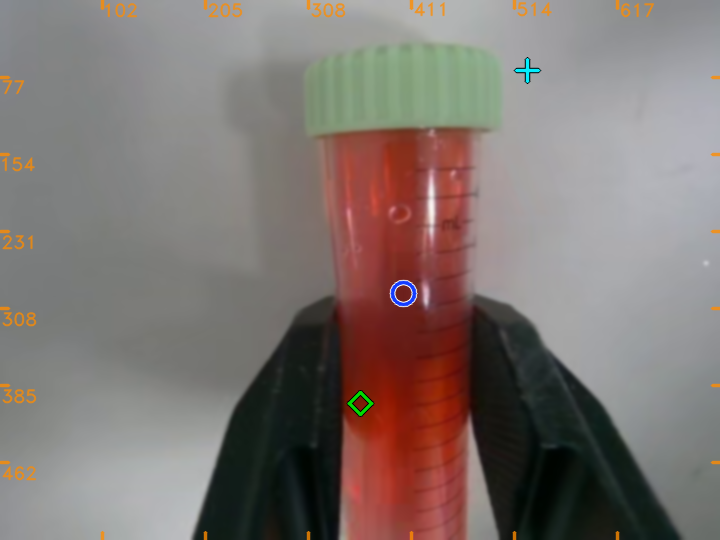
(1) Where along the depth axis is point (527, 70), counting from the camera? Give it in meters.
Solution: Roughly 0.089 m
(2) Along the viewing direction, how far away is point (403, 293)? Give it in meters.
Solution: Roughly 0.080 m
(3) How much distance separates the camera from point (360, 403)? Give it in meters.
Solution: Roughly 0.090 m
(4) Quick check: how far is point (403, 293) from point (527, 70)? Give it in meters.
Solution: Roughly 0.053 m
